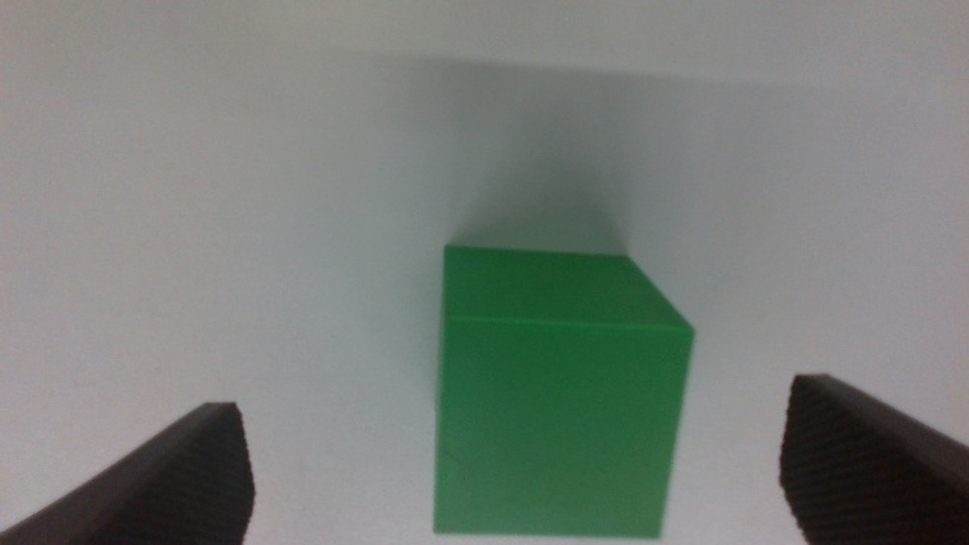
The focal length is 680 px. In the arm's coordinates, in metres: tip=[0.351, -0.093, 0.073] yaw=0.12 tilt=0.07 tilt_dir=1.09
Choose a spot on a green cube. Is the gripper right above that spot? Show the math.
Green cube: at (556, 392)
Where the gripper would land: (505, 386)
Error right in the image ≈ 0.010 m
Error up in the image ≈ -0.001 m
Image right, in the arm's axes = (cos(yaw), sin(yaw)) = (cos(0.12), sin(0.12)) = (0.993, 0.120)
Image up, in the arm's axes = (-sin(yaw), cos(yaw)) = (-0.120, 0.993)
Move = error right × image right + error up × image up = 0.010 × (0.993, 0.120) + (-0.001) × (-0.120, 0.993) = (0.010, 0.000) m
Goal = tip + move = (0.351, -0.093) + (0.010, 0.000) = (0.361, -0.093) m
Distance to move = √(0.010² + 0.000²) = 0.010 m
Lined up (within 0.02 m)? 0.010 < 0.02, so yes
